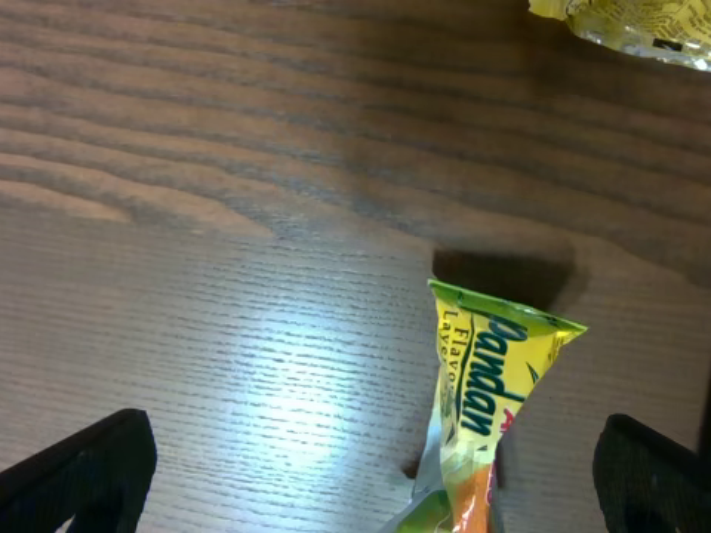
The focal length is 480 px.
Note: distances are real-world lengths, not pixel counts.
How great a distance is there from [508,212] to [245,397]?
0.134 metres

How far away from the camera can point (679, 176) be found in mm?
173

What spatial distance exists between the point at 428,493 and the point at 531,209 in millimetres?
116

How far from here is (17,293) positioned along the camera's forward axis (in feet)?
0.689

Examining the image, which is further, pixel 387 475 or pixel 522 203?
pixel 387 475

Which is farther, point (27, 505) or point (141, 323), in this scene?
point (141, 323)

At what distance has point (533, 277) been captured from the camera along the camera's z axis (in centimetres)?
18.6

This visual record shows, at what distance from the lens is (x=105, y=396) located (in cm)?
21.6

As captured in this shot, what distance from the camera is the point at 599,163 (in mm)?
175

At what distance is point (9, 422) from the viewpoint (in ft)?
0.733

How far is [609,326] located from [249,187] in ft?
0.500

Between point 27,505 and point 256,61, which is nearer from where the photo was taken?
point 27,505

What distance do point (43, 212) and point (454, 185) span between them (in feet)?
0.550

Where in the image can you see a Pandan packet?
(488, 393)

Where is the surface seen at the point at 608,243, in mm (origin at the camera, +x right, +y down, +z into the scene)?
(97, -9, 181)

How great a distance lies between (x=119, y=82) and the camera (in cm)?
18.8

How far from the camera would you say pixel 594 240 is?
0.181m

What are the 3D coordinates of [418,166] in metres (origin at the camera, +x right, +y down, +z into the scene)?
(0.024, -0.038, 0.182)
